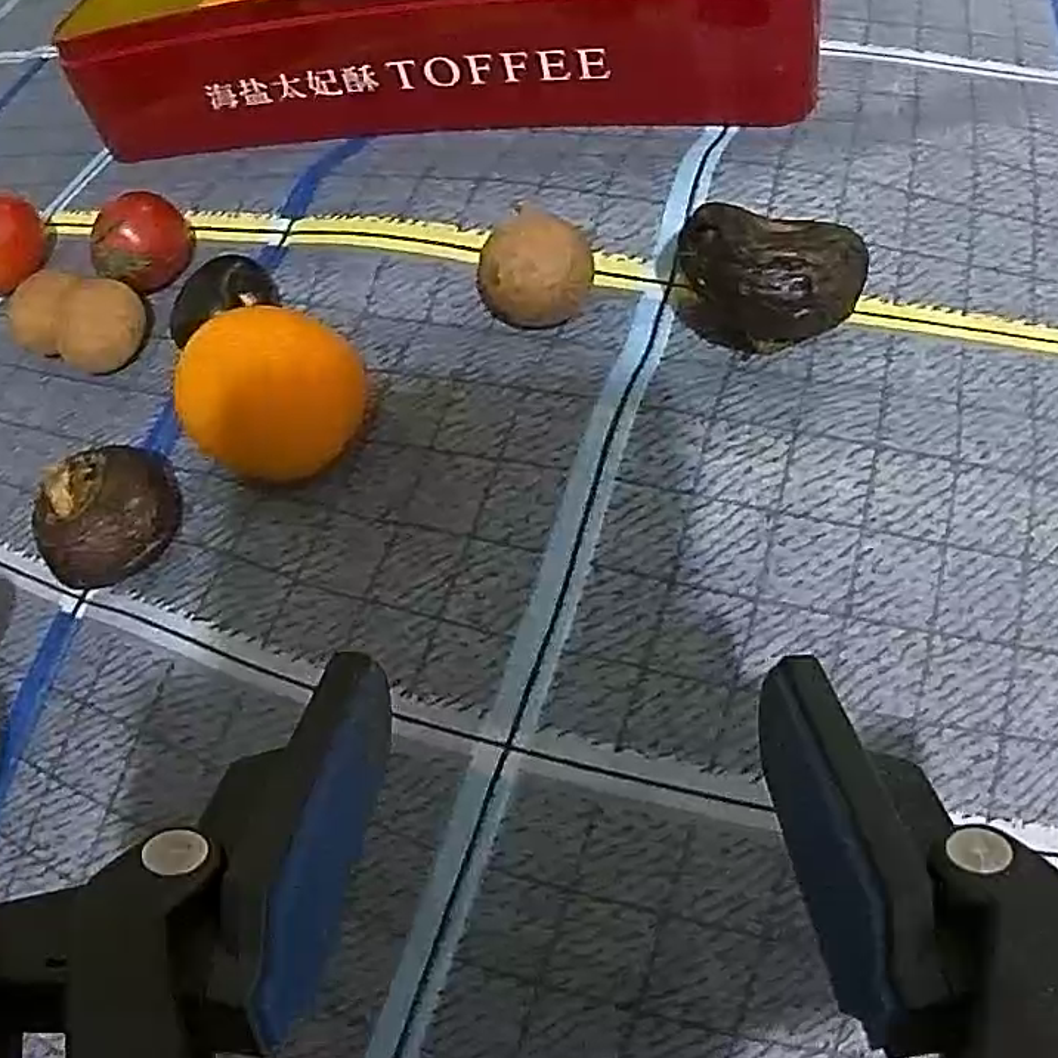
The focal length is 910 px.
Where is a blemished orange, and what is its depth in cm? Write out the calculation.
Position in the image: (269, 390)
Edges: (224, 466), (314, 316)
Size in pixels = √((314 − 224)² + (466 − 316)²) = 175 px
Physical size ≈ 3.5 cm
Distance = focal length × physical size ÷ size in pixels = 910 × 3.5 ÷ 175 = 18.2 cm
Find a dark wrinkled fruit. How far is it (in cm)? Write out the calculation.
Position in the image: (770, 284)
Edges: (678, 267), (857, 299)
Size in pixels = √((857 − 678)² + (299 − 267)²) = 182 px
Physical size ≈ 3.6 cm
Distance = focal length × physical size ÷ size in pixels = 910 × 3.6 ÷ 182 = 18.0 cm
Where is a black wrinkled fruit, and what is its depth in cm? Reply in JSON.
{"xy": [220, 284], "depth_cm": 19.8}
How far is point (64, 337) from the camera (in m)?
0.20
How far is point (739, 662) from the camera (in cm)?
15.4
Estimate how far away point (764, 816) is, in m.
0.14
